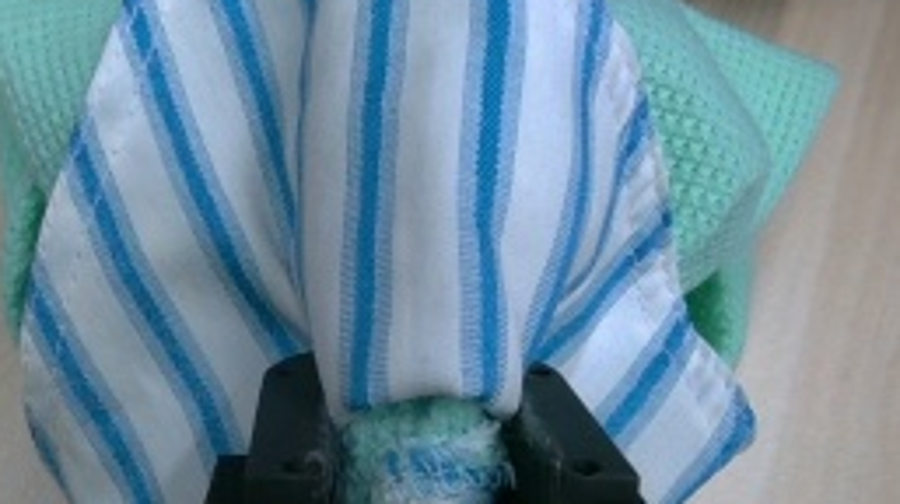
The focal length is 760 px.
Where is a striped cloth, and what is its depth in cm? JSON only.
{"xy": [362, 190], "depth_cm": 8.6}
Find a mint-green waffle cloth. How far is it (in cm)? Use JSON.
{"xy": [723, 141], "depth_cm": 11.0}
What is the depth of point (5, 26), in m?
0.113
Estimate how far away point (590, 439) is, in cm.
8.1
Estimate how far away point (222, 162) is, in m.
0.098
